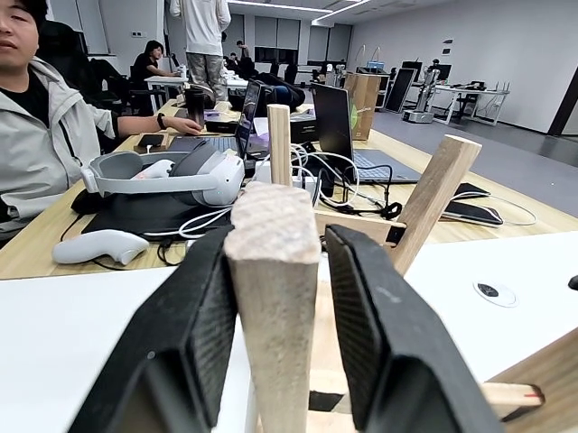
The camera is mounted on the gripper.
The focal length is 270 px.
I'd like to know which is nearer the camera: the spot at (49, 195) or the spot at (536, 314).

The spot at (536, 314)

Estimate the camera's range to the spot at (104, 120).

1028 mm

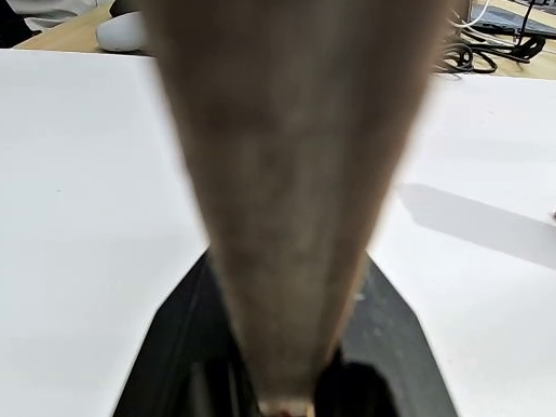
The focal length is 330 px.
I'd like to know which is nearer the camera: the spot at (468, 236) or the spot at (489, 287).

The spot at (489, 287)

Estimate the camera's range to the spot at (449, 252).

182 mm

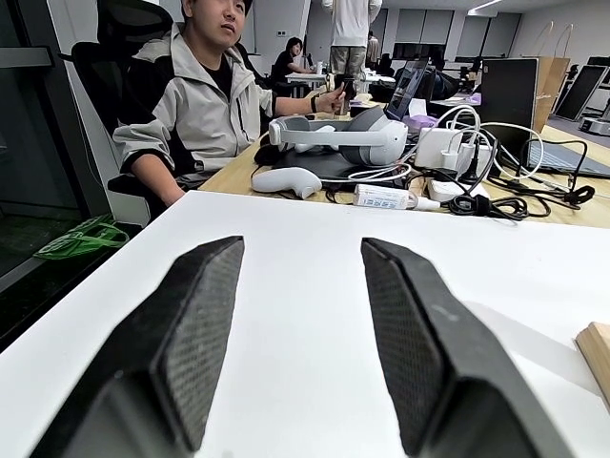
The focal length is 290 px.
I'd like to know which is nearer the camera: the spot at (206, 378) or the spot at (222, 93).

The spot at (206, 378)

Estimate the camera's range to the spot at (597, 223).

472 mm

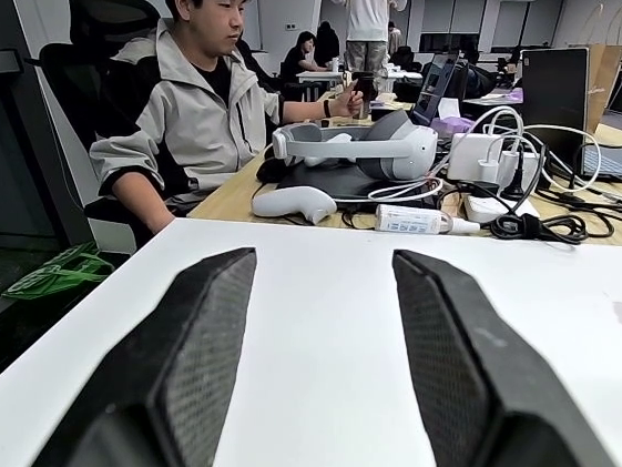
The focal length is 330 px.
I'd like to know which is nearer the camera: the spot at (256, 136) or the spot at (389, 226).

The spot at (389, 226)

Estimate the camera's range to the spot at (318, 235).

483 mm

